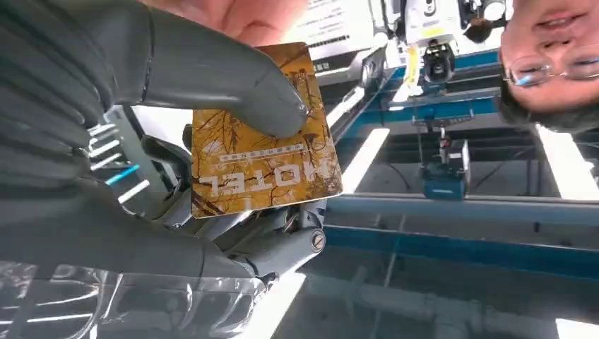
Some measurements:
Query: Could you estimate how far the surface at (434, 29) is from the camera?
Result: 1.67 metres
